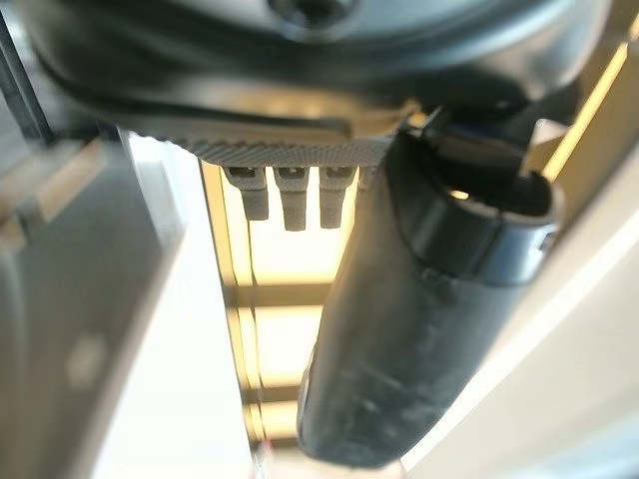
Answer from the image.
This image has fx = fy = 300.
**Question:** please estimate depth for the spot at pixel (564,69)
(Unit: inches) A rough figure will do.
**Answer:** That's 2 inches.

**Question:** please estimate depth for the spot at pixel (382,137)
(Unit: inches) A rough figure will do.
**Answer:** That's 3 inches.

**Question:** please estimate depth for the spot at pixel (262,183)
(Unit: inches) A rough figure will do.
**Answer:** That's 5 inches.

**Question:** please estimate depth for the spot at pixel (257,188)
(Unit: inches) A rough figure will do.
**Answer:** That's 5 inches.

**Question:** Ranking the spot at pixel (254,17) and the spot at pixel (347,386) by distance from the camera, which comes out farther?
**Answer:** The spot at pixel (347,386) sits farther back.

